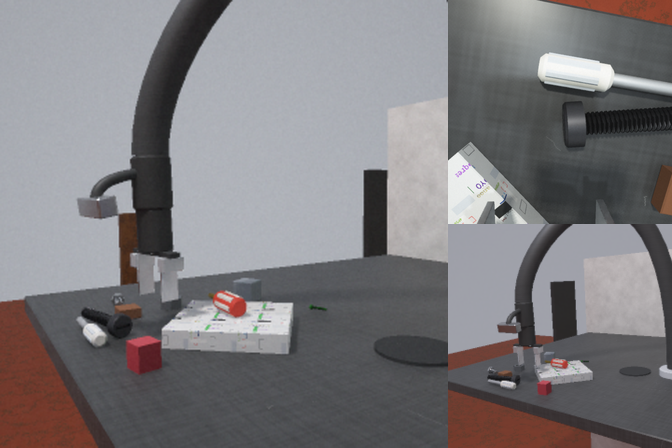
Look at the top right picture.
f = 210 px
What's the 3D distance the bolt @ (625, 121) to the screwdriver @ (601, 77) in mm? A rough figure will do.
32 millimetres
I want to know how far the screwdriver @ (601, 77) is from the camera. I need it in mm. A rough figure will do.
135 millimetres
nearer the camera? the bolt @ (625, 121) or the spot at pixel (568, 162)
the bolt @ (625, 121)
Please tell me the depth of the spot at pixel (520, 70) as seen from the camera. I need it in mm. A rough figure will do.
150 millimetres
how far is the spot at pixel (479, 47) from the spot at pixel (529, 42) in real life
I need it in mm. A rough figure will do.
35 millimetres
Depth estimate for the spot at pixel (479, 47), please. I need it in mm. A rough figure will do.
146 millimetres
